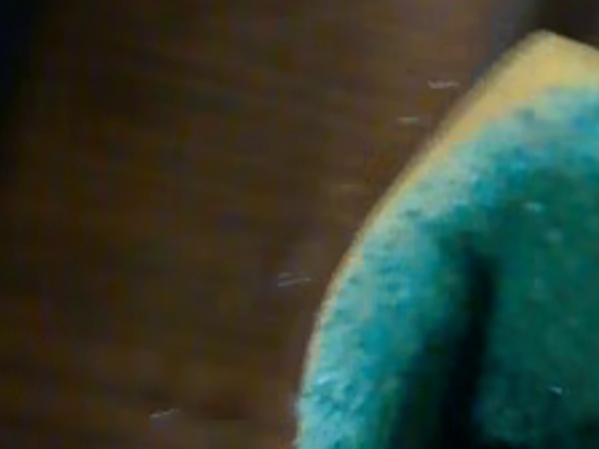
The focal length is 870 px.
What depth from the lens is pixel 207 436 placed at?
115 mm

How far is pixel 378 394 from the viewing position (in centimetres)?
7.2

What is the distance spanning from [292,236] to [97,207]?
0.082 feet

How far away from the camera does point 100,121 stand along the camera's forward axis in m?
0.117

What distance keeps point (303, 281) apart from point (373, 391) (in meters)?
0.042

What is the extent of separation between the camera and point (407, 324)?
73 millimetres

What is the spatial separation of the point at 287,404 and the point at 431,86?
0.149ft

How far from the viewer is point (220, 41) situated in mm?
116

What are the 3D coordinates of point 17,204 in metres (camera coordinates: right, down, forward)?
(-0.035, -0.002, 0.118)

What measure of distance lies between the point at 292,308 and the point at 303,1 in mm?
40

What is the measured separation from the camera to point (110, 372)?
0.116 metres

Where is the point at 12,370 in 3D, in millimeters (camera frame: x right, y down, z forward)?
(-36, 19, 117)

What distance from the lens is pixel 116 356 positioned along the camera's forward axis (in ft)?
0.382

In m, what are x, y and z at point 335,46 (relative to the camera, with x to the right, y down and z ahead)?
(0.005, -0.023, 0.115)

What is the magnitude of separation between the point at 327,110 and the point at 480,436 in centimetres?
5.4

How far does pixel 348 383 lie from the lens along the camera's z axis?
0.240 feet

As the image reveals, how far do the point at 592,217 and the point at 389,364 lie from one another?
0.022m

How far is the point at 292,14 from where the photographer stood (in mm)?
115
